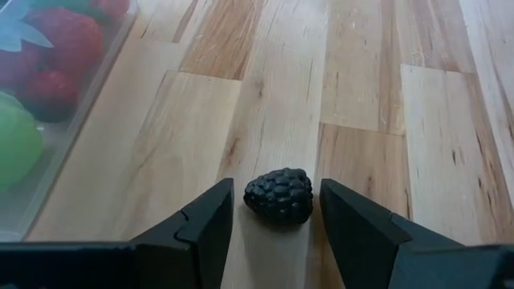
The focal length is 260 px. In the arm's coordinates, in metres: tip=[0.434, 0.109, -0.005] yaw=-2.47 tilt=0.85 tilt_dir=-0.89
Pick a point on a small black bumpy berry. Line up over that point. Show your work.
Small black bumpy berry: pixel (279, 197)
Where the gripper would land: (283, 192)
Gap right in the picture ≈ -0.002 m
Gap up in the picture ≈ -0.005 m
Picture right, in the arm's axes = (cos(yaw), sin(yaw)) = (cos(-2.47), sin(-2.47)) = (-0.783, -0.622)
Picture up, in the arm's axes = (-sin(yaw), cos(yaw)) = (0.622, -0.783)
Move = gap right · picture right + gap up · picture up = -0.002 · (-0.783, -0.622) + (-0.005) · (0.622, -0.783) = (-0.002, 0.005) m
Target = tip + move = (0.434, 0.109) + (-0.002, 0.005) = (0.432, 0.114) m
Distance to move = √((-0.002)² + 0.005²) = 0.005 m
Lined up before moving (within 0.02 m)? 0.005 < 0.02, so yes
